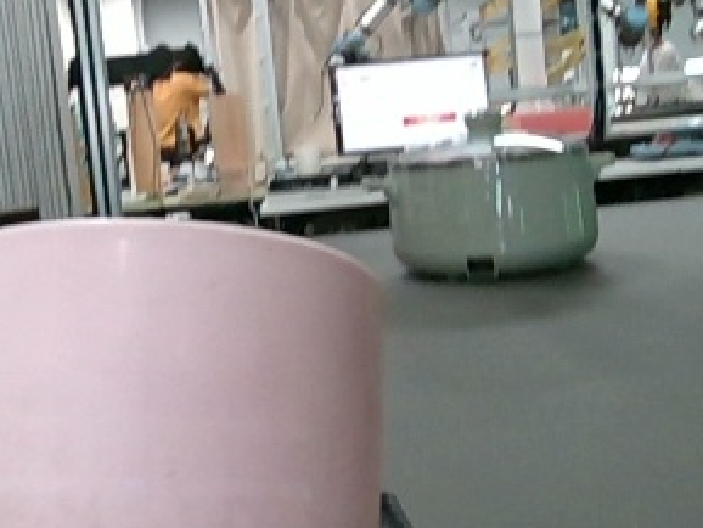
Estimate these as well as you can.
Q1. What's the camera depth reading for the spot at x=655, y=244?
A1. 1243 mm

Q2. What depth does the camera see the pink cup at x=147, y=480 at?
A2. 105 mm

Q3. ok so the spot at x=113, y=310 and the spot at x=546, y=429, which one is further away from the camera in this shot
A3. The spot at x=546, y=429

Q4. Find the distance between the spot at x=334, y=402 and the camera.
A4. 120 mm

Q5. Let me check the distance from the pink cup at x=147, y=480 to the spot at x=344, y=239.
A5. 1527 mm

